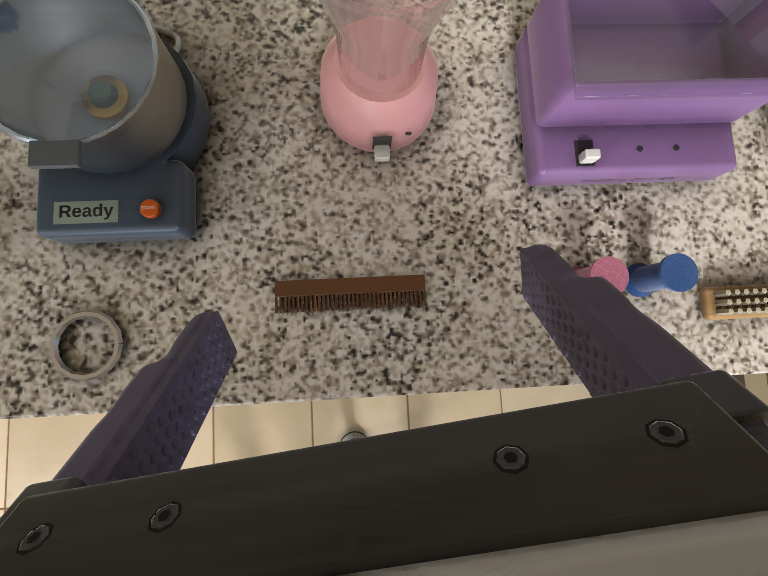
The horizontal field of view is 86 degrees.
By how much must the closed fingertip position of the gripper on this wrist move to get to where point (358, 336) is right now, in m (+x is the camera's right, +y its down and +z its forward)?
(-0.022, 0.046, 0.282)

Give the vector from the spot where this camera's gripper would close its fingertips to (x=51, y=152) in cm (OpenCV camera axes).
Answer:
(-26.1, -11.4, 17.5)

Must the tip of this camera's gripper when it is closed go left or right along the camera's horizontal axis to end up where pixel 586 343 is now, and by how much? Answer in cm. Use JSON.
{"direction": "right", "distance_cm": 5.5}

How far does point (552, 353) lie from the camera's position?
44.3cm

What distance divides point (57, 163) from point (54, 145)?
0.050ft

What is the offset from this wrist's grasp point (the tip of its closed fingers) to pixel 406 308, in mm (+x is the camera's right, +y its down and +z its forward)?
(29, 16, 288)

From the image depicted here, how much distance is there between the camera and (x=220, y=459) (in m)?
1.25

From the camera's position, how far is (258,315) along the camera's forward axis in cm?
43.2

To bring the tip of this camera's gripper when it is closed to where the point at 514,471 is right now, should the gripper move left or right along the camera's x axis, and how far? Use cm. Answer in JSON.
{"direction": "right", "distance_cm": 2.2}

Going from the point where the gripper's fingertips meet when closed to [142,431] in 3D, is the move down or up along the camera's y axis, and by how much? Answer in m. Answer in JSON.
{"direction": "down", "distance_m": 0.030}

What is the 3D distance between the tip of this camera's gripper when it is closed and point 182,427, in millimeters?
72

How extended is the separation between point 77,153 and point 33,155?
0.110 feet

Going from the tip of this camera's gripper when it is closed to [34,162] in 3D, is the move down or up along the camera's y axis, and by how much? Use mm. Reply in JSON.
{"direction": "up", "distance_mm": 105}

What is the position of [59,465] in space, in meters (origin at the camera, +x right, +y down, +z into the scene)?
(-0.966, 0.529, 1.220)

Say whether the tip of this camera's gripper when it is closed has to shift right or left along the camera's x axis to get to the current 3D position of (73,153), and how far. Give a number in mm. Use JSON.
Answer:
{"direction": "left", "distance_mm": 244}

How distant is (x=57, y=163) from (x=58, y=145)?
0.049 ft

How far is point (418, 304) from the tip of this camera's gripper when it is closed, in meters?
0.29

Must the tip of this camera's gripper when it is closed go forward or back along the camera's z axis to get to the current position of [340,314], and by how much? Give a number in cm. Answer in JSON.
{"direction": "forward", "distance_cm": 28.4}

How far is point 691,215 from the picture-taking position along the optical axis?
1.539 feet

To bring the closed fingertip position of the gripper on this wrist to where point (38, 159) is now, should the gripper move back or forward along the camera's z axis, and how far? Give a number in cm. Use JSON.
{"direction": "forward", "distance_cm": 17.4}
